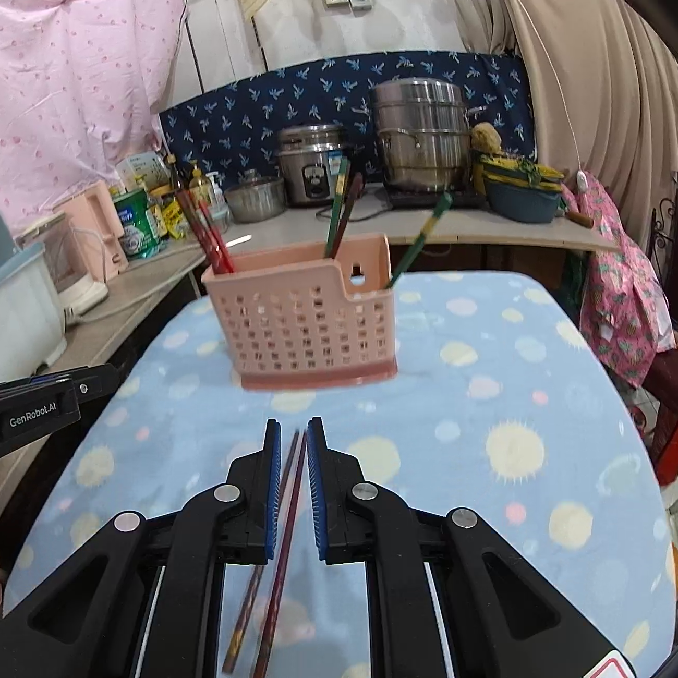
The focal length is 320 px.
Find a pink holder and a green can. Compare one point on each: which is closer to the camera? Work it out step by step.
Pink holder: at (303, 318), depth ≈ 31.6 cm
Green can: at (141, 243), depth ≈ 82.3 cm
Comparison: 31.6 < 82.3
Closer: pink holder
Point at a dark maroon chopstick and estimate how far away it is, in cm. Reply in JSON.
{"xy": [271, 617], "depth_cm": 17.4}
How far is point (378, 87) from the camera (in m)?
0.622
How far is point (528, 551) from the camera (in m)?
0.160
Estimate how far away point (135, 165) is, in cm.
94.7
